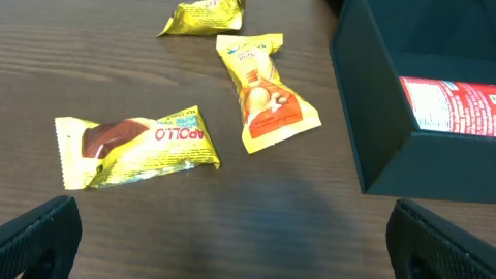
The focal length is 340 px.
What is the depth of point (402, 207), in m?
0.089
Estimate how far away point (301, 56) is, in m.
0.360
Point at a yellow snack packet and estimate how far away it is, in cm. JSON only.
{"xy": [212, 17], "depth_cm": 35.9}
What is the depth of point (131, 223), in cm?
22.4
